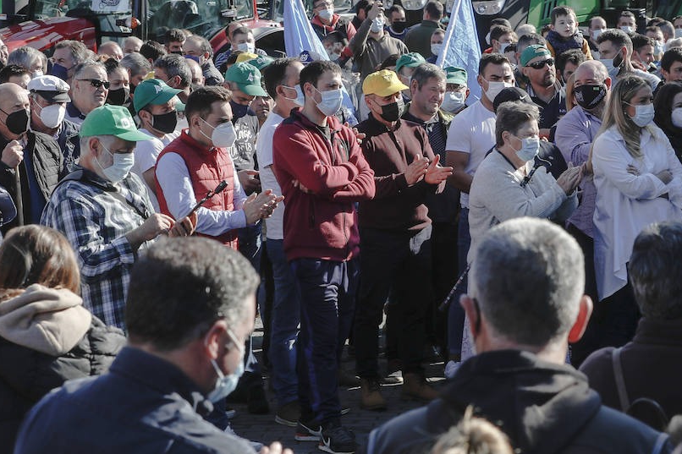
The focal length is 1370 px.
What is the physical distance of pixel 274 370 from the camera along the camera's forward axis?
7360 mm

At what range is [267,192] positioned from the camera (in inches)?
256

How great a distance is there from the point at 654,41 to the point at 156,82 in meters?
6.84

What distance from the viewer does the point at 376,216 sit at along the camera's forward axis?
7543 millimetres

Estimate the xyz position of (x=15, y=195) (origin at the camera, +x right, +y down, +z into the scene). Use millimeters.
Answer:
(-1681, -163, 7149)

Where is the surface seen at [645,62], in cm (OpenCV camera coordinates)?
(270, -146, 1200)

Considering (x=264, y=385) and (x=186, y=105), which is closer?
(x=186, y=105)

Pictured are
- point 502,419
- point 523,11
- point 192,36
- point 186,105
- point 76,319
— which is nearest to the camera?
point 502,419

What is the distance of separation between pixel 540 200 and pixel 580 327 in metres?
3.69

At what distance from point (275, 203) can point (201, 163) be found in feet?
1.37

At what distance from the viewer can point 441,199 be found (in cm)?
804

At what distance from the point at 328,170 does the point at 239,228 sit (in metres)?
0.59

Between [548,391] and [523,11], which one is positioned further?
[523,11]

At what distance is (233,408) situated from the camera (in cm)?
782

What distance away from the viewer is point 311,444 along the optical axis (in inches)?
279

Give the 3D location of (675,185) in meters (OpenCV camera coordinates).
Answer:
(1.73, -0.21, 7.00)

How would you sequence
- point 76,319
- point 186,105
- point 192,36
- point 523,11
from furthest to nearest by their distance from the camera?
point 523,11 > point 192,36 > point 186,105 > point 76,319

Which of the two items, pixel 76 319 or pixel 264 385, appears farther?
pixel 264 385

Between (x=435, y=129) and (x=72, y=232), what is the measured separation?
326cm

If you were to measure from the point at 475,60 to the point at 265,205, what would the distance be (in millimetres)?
4915

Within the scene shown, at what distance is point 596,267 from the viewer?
7.27m

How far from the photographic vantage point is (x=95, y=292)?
18.6ft

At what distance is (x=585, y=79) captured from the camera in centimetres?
786
